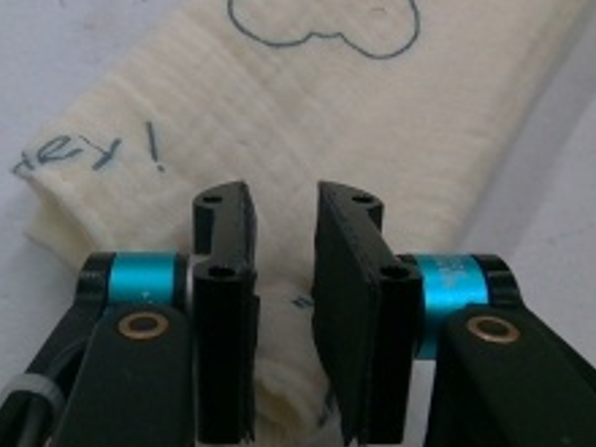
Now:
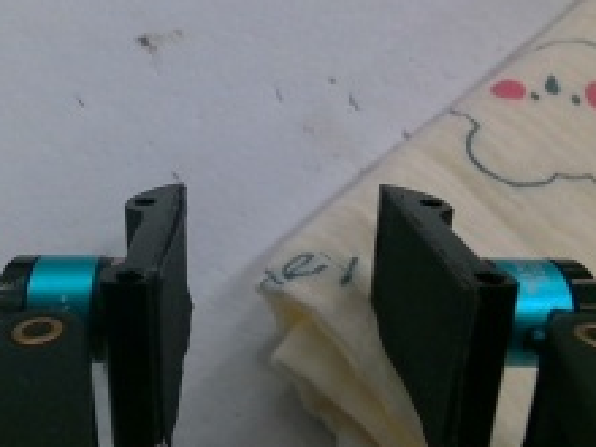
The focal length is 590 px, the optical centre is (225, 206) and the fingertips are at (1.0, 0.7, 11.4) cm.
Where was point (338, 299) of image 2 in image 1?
[89, 185]
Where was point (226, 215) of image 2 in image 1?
[0, 118]
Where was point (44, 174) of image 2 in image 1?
out of view
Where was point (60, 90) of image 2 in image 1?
out of view
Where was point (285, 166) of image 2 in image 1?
[65, 64]
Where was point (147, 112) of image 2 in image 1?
out of view
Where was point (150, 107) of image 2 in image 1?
out of view
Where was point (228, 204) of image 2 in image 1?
[4, 108]
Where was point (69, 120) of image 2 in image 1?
out of view
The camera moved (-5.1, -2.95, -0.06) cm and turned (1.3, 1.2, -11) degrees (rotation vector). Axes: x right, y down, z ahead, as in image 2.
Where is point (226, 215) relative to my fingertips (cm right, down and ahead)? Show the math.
In image 1: (0, 118)
Lens distortion: small
Without the rotation = (0, 118) rotated by (-1.3, -1.2, 11) degrees = (7, 88)
Shift in x = 7 - 226 = -219 px
Pixels from centre = 7 - 225 = -218 px
Depth = (focal length * move right - pixels from centre * move ahead) / shift = (590 * (-5.1) - (-218) * (-0.06)) / (-219) = (-3009 - 13.08) / (-219) = -3022.08 / (-219) = 13.8 cm
Right of the camera = (x - centre x) * depth / focal length = (226 - 225) * 13.8 / 590 = 0.0 cm
Down from the camera = (y - centre y) * depth / focal length = (215 - 206) * 13.8 / 590 = 0.2 cm
From the fingertips = (right, down, depth) - fingertips = (0.0, 0.2, 13.8) - (1.0, 0.7, 11.4) = (-1.0, -0.5, 2.4) cm
Between the fingers? no
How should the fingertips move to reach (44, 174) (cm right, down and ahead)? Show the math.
In image 1: out of view, so can't triangulate
Depth ~ 13.6 cm
Right of the camera = (x - centre x) * depth / focal length = (44 - 225) * 13.6 / 590 = -4.2 cm
Down from the camera = (y - centre y) * depth / focal length = (174 - 206) * 13.6 / 590 = -0.7 cm
From the fingertips = (right, down, depth) - fingertips = (-4.2, -0.7, 13.6) - (1.0, 0.7, 11.4) = (-5.2, -1.4, 2.2) cm
Between the fingers? no
